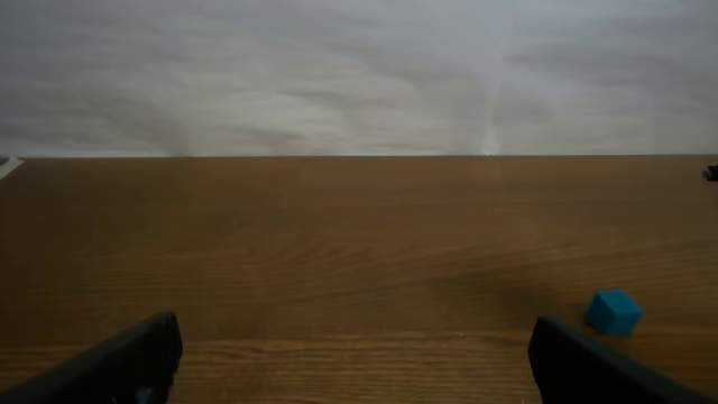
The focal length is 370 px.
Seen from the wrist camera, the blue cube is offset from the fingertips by 21.2 cm to the right.
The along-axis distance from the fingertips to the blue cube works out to 17.3 cm.
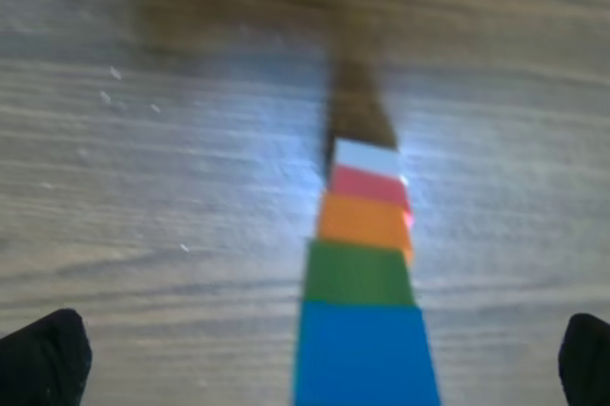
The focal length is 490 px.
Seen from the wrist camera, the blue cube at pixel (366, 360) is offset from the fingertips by 0.8 cm to the right.
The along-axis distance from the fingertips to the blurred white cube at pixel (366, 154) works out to 10.1 cm.
